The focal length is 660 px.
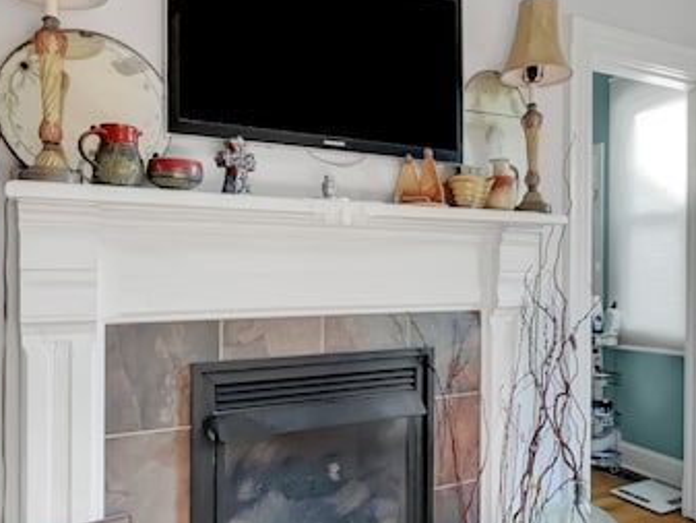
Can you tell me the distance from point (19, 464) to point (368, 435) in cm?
99

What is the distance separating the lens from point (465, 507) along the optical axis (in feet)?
7.09

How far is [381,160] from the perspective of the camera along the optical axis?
2.13 m

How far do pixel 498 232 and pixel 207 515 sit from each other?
128cm

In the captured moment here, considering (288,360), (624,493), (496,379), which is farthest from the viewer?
(624,493)

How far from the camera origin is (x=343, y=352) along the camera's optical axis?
6.47 ft

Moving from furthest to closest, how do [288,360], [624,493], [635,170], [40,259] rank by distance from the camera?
[635,170]
[624,493]
[288,360]
[40,259]

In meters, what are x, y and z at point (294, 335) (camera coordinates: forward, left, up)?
(1.90, 0.16, -0.22)

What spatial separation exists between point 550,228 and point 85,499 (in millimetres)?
1792

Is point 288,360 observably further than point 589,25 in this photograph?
No

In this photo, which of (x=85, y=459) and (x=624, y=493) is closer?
(x=85, y=459)

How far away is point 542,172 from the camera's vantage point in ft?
8.13

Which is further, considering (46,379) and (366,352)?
(366,352)

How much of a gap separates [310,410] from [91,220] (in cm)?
80

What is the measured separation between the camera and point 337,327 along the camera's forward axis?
1.97 meters

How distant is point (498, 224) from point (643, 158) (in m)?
2.35

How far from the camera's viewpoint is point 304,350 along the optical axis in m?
1.91

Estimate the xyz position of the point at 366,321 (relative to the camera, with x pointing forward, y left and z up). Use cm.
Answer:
(202, -6, -19)

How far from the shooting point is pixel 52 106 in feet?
5.00

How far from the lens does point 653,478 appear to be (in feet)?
12.3

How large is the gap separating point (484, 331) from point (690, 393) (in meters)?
1.53

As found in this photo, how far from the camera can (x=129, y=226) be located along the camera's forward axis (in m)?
1.66

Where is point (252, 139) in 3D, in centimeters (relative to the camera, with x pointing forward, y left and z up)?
(190, 27, 33)
